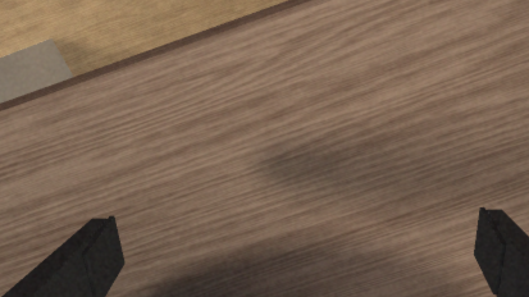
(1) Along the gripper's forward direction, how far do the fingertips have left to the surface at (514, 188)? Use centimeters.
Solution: Roughly 5cm.
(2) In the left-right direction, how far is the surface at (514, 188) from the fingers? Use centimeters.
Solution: Right 9cm.
